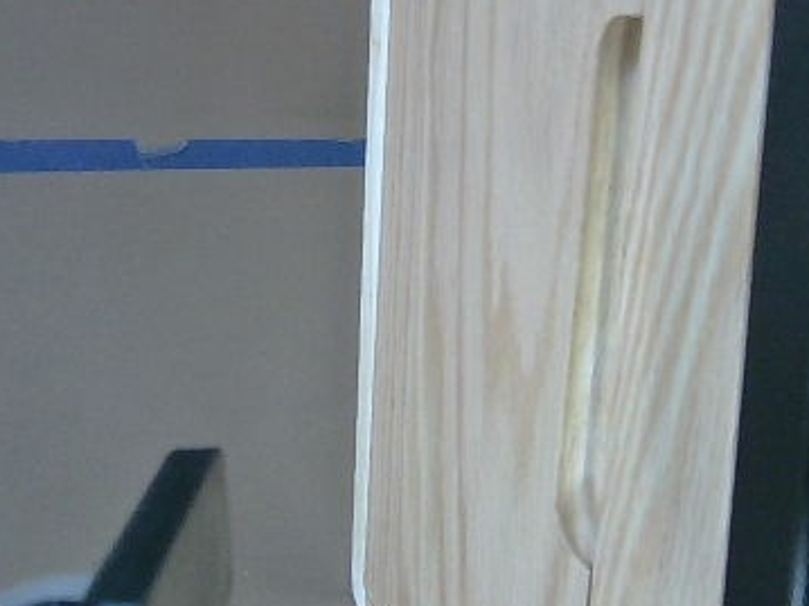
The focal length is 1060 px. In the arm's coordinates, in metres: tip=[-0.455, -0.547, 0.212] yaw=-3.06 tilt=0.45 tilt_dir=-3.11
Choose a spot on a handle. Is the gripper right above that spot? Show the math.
Handle: at (807, 248)
Where the gripper would land: (228, 211)
Error right in the image ≈ 0.021 m
Error up in the image ≈ 0.040 m (as if seen from straight overhead; perspective puts the point's pixel below the landing spot)
Image right, in the arm's axes = (cos(yaw), sin(yaw)) = (cos(-3.06), sin(-3.06)) = (-0.997, -0.082)
Image up, in the arm's axes = (-sin(yaw), cos(yaw)) = (0.082, -0.997)
Move = error right × image right + error up × image up = 0.021 × (-0.997, -0.082) + 0.040 × (0.082, -0.997) = (-0.018, -0.042) m
Target = tip + move = (-0.455, -0.547) + (-0.018, -0.042) = (-0.473, -0.589) m
Distance to move = √((-0.018)² + (-0.042)²) = 0.046 m
Lined up (within 0.02 m)? 0.046 ≥ 0.02, so no
